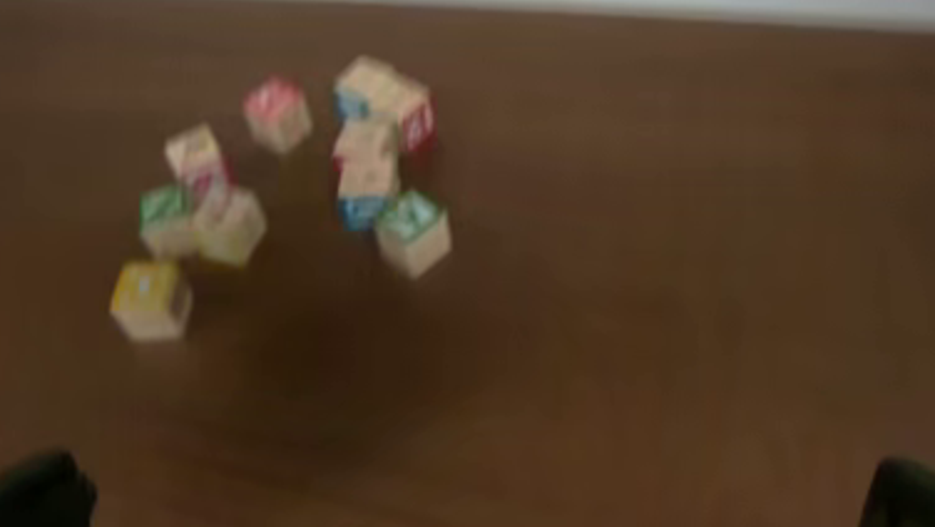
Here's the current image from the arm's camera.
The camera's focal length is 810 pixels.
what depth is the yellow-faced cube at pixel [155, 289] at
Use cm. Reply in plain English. The yellow-faced cube at pixel [155, 289] sits 44.0 cm from the camera.
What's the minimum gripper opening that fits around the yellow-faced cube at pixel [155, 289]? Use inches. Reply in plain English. The true width of the yellow-faced cube at pixel [155, 289] is 1.6 in.
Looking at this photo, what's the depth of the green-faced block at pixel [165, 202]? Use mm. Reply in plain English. The z-distance from the camera to the green-faced block at pixel [165, 202] is 484 mm.
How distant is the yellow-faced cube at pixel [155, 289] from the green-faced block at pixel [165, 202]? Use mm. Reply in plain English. The 3D distance between the green-faced block at pixel [165, 202] and the yellow-faced cube at pixel [155, 289] comes to 66 mm.
